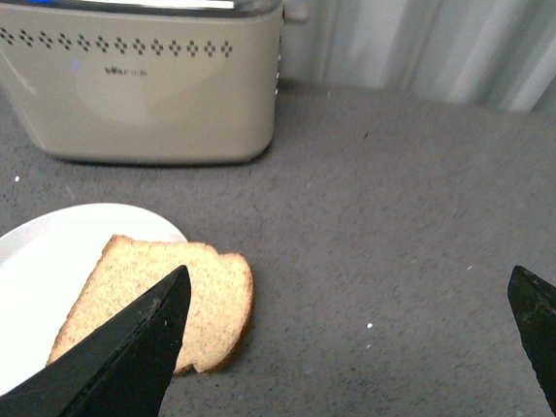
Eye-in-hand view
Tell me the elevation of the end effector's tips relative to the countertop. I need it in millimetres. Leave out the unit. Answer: 227
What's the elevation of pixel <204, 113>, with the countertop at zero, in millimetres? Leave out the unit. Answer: 83
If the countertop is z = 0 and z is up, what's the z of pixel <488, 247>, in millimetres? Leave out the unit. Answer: 0
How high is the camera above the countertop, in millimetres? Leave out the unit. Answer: 315
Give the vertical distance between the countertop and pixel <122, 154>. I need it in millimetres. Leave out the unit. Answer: 27
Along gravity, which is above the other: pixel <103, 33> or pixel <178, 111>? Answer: pixel <103, 33>
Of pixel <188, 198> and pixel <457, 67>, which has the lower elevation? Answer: pixel <188, 198>
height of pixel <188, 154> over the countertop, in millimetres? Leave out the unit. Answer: 29
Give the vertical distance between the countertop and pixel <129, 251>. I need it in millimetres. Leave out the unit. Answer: 22
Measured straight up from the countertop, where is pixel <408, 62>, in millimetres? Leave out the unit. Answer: 33
